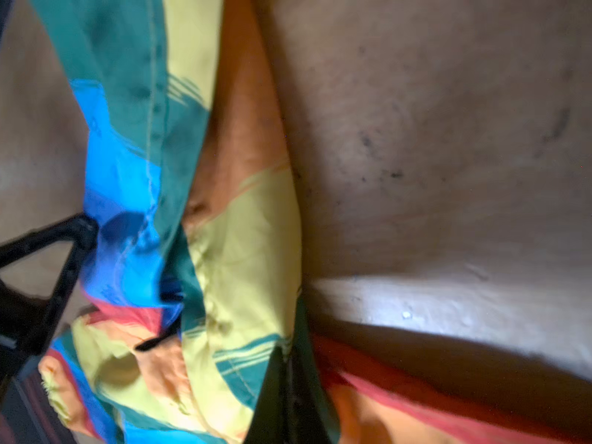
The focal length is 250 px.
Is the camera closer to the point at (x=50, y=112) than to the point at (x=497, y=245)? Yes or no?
no
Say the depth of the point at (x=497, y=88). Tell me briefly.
That's 7.2 cm.
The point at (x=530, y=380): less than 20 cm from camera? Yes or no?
yes
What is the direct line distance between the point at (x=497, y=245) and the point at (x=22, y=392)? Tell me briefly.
The distance is about 89.4 cm.
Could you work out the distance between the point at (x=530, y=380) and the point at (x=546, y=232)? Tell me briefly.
Close to 4.7 cm.
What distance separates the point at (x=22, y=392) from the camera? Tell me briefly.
52.0 cm from the camera.
